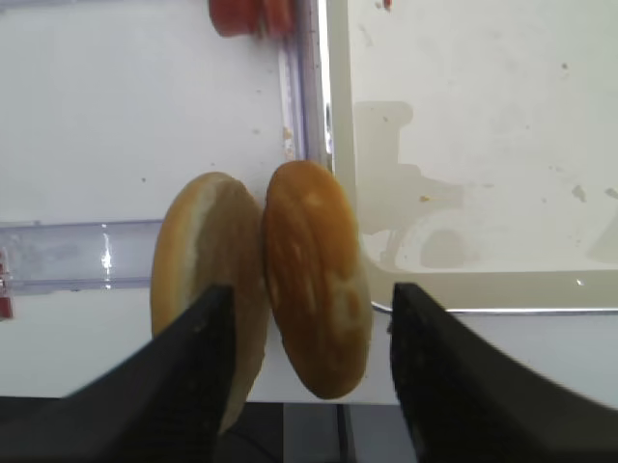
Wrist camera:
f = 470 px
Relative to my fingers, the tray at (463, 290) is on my right.
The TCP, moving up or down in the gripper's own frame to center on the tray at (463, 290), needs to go 4 cm down.
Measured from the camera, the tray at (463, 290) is 21 cm away.
